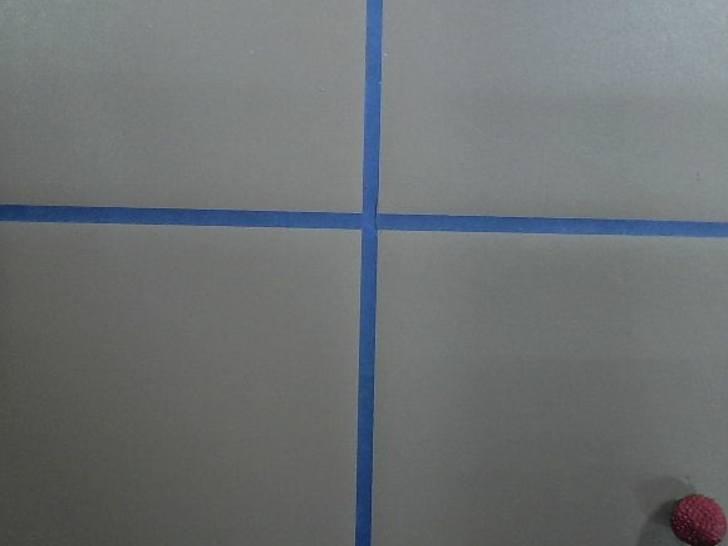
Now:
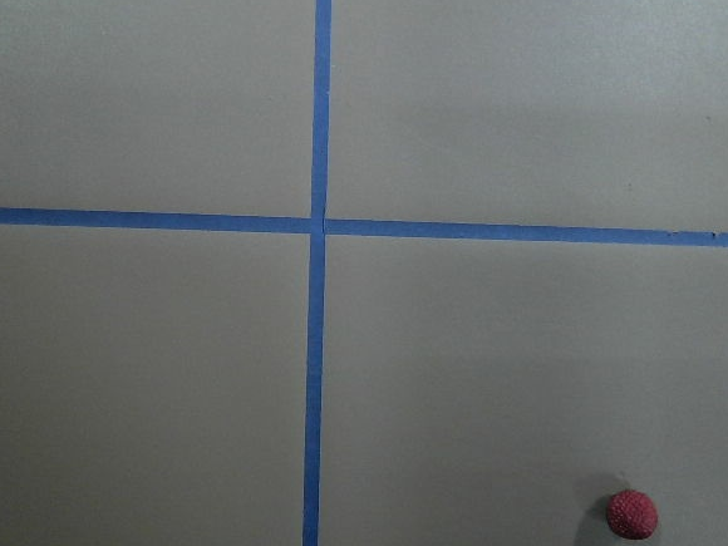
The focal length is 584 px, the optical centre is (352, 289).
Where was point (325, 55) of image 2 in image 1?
[377, 44]
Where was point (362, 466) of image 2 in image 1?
[415, 468]
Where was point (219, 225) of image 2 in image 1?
[268, 221]
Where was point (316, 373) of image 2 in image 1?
[369, 373]
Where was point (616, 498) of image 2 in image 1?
[682, 504]
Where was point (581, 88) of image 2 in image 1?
[646, 73]
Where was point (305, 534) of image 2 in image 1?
[358, 536]
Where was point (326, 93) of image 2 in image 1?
[378, 83]
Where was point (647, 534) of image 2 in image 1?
[716, 541]
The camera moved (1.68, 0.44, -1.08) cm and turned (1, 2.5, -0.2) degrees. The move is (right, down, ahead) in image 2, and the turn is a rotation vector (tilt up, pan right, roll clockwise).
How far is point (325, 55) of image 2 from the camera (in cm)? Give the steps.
In image 1: (377, 44)
Lens distortion: small
With the camera's turn undone = (377, 44) rotated by (-1, -2.5, 0.2) degrees = (352, 56)
Disparity in x = 352 - 325 = 27 px
Pixels from centre = 352 - 352 = 0 px
Depth = (focal length * move right - pixels from centre * move ahead) / disparity = (584 * 1.68 - 0 * (-1.08)) / 27 = (981.12 - 0) / 27 = 981.12 / 27 = 36.3 cm
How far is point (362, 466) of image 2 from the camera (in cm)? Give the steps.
In image 1: (415, 468)
Lens distortion: small
With the camera's turn undone = (415, 468) rotated by (-1, -2.5, 0.2) degrees = (389, 479)
Disparity in x = 389 - 362 = 27 px
Pixels from centre = 389 - 352 = 37 px
Depth = (focal length * move right - pixels from centre * move ahead) / disparity = (584 * 1.68 - 37 * (-1.08)) / 27 = (981.12 - (-39.96)) / 27 = 1021.08 / 27 = 37.8 cm
